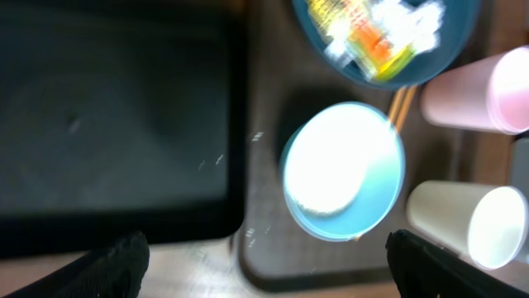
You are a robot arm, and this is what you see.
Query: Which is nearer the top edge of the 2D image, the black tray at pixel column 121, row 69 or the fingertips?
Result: the black tray at pixel column 121, row 69
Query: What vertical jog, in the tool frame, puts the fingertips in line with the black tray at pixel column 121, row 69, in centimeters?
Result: 3.4 centimeters up
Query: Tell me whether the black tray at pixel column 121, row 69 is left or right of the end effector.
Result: left
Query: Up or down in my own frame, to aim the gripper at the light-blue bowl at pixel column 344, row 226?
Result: down
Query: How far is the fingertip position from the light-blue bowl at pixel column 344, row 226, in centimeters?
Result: about 17.8 centimeters
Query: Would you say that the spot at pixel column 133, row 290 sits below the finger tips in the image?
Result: yes
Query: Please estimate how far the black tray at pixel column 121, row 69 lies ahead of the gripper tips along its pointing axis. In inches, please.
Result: about 6.1 inches
